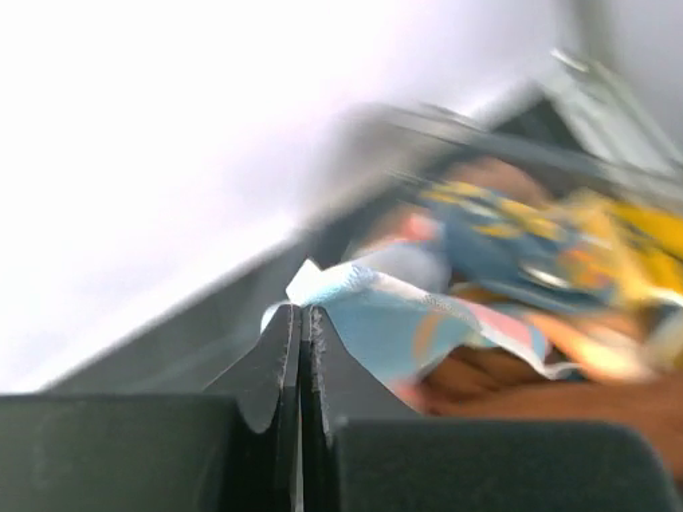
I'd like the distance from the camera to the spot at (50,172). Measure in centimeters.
It's about 50.1 cm away.
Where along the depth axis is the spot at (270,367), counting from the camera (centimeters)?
Looks like 9.3 cm.
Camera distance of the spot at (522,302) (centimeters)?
About 46.7 cm from the camera.
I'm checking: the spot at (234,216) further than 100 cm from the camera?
no
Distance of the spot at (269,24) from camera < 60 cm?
yes
